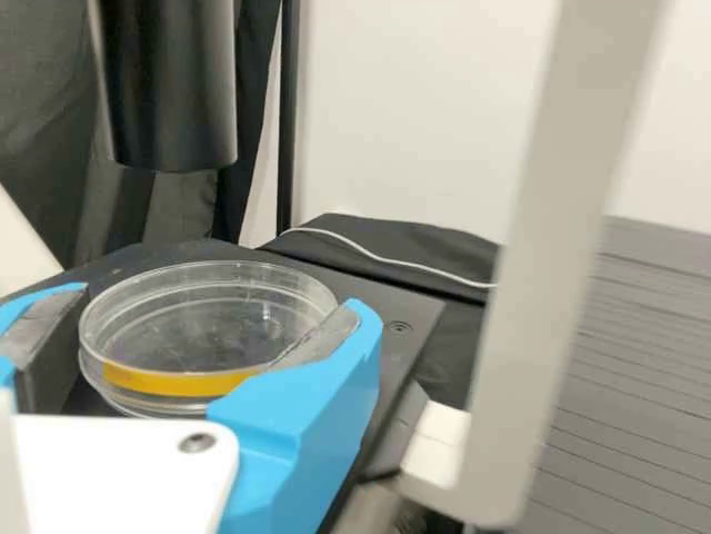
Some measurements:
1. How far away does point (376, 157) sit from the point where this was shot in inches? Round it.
33 inches
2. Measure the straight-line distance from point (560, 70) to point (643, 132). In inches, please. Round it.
25 inches
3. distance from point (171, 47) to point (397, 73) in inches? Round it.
26 inches
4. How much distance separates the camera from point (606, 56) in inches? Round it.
4 inches
